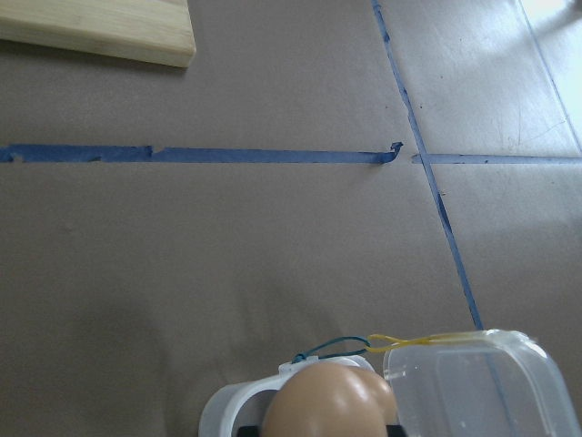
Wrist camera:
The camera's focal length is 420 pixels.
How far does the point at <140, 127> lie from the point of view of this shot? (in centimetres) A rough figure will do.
25
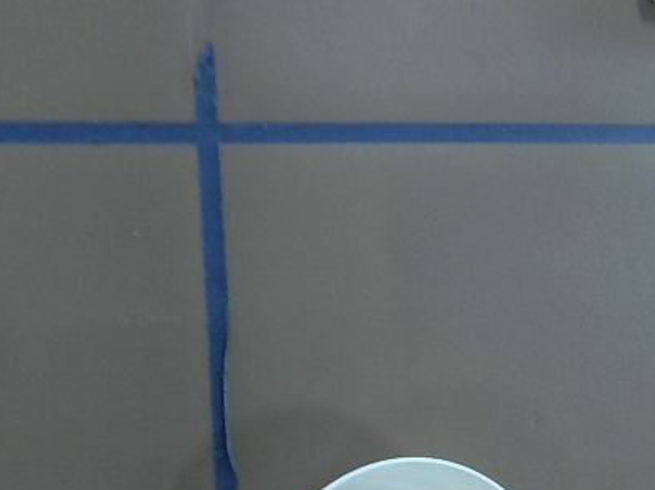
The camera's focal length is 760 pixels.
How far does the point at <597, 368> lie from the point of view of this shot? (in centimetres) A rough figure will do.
36
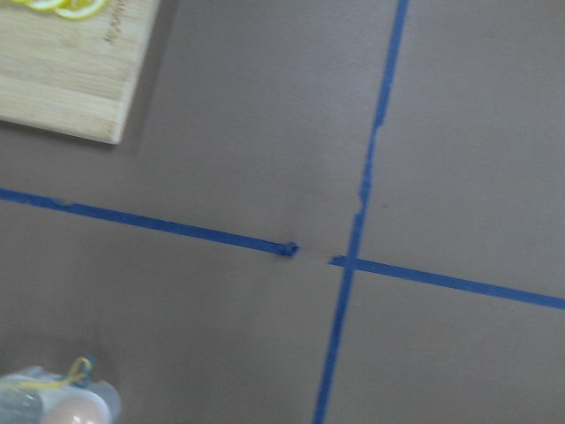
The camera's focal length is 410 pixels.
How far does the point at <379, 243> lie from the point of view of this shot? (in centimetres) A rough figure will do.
39
